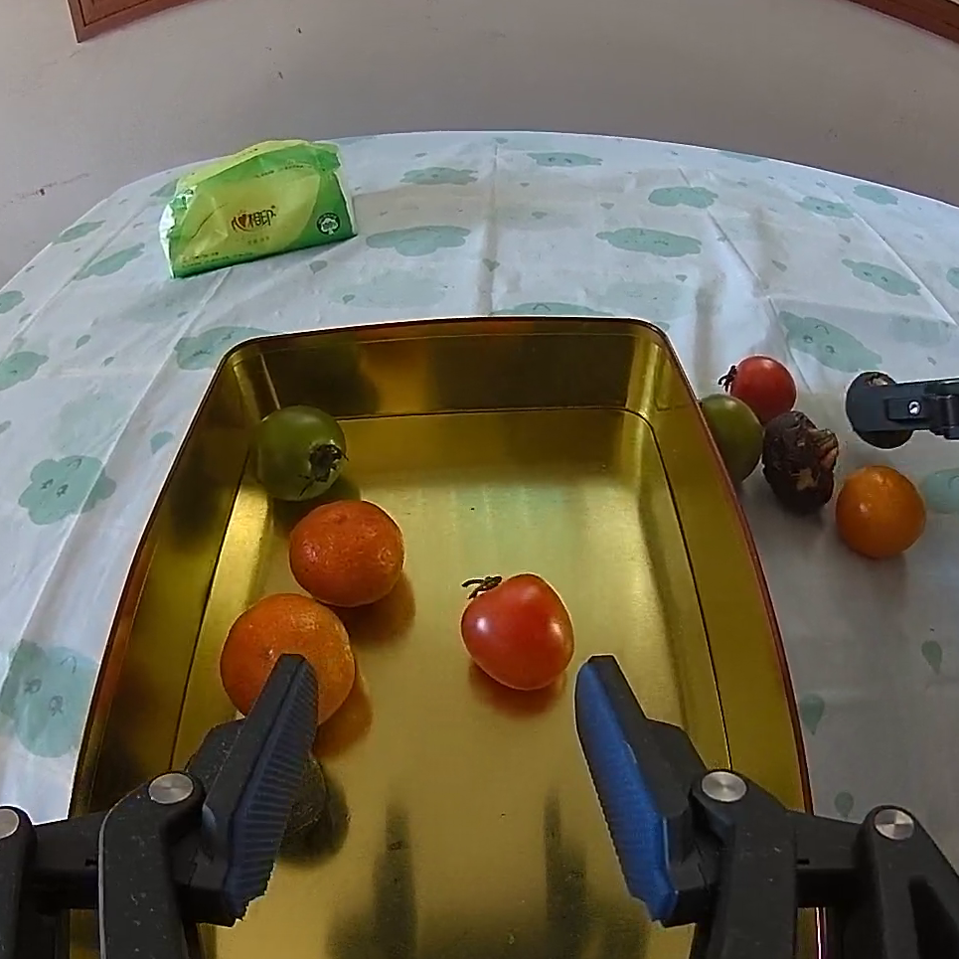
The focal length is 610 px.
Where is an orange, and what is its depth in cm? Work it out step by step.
Position in the image: (348, 552)
Edge pixels: (289, 553), (403, 553)
Apparent span = 403 − 289 = 114 px
True span ≈ 3.7 cm
Depth = focal length × true span ÷ apparent span = 610 × 3.7 ÷ 114 = 19.8 cm
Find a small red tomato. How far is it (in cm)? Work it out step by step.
Position in the image: (519, 642)
Edge pixels: (510, 578), (523, 689)
Apparent span = √((523 − 510)² + (689 − 578)²) = 112 px
True span ≈ 3.3 cm
Depth = focal length × true span ÷ apparent span = 610 × 3.3 ÷ 112 = 18.0 cm
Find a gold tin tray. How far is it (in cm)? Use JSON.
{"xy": [458, 924], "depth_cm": 14.0}
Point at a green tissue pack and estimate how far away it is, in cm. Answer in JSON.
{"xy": [276, 198], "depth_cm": 36.1}
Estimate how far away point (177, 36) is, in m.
0.626
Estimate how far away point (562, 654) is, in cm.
17.4
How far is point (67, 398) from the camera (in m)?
0.307
